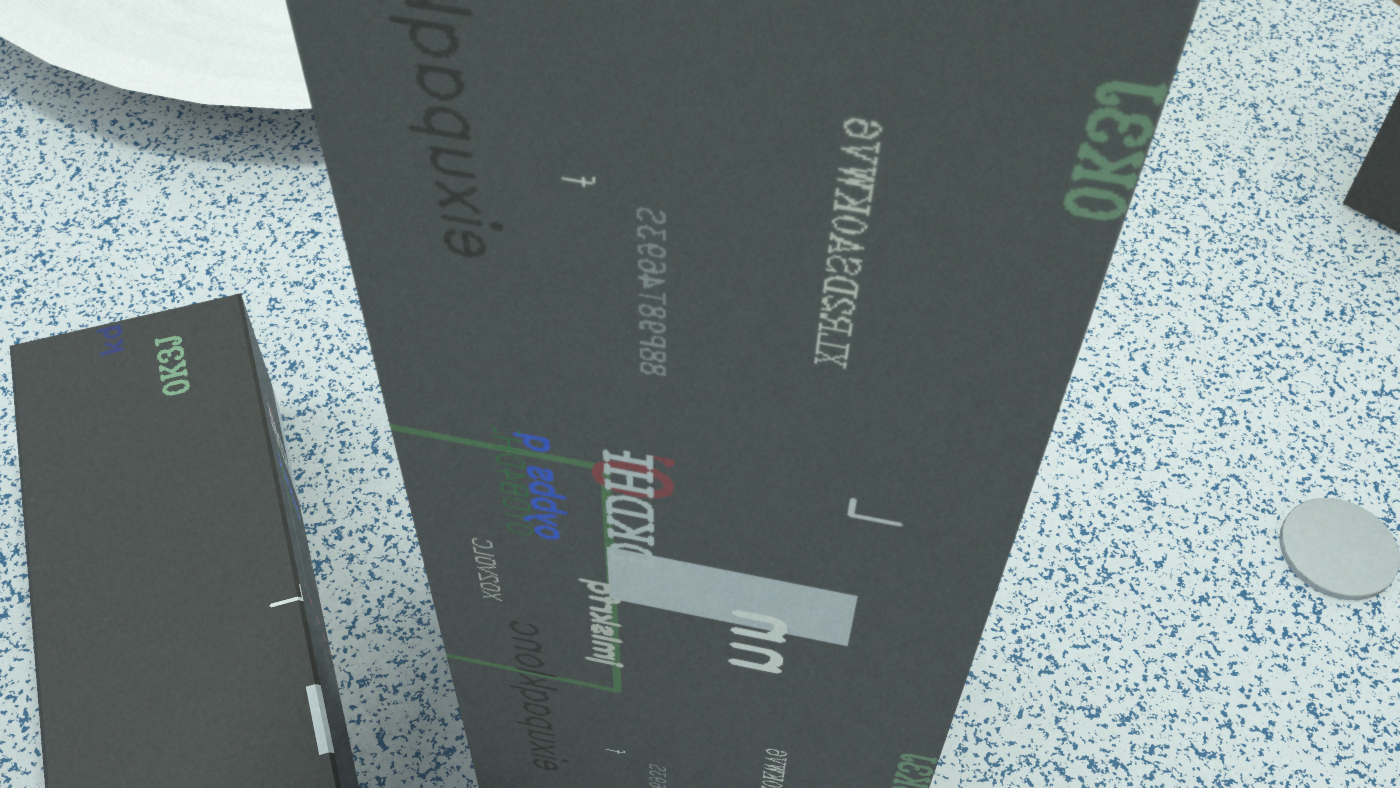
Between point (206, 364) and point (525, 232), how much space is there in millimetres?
175

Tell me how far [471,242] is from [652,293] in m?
0.018

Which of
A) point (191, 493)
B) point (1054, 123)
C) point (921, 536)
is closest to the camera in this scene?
point (1054, 123)

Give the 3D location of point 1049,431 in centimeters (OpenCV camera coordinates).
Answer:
(3.4, 0.4, 14.9)

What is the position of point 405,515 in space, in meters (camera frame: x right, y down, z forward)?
(-0.063, 0.026, 0.325)

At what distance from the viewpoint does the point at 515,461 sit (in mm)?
175

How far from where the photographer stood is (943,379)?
14.7 cm

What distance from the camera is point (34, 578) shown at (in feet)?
0.882

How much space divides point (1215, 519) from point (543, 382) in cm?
21.2

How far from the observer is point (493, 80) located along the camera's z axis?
0.129m

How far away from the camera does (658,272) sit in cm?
14.3

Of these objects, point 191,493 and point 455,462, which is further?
point 191,493

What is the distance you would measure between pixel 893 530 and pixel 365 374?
205 mm

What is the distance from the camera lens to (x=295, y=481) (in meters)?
0.330

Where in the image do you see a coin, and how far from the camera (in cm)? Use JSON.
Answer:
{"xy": [1339, 549], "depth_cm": 32.2}

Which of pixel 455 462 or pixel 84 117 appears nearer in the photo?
pixel 455 462

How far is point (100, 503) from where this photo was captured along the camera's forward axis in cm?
27.9

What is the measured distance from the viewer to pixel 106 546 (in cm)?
27.3
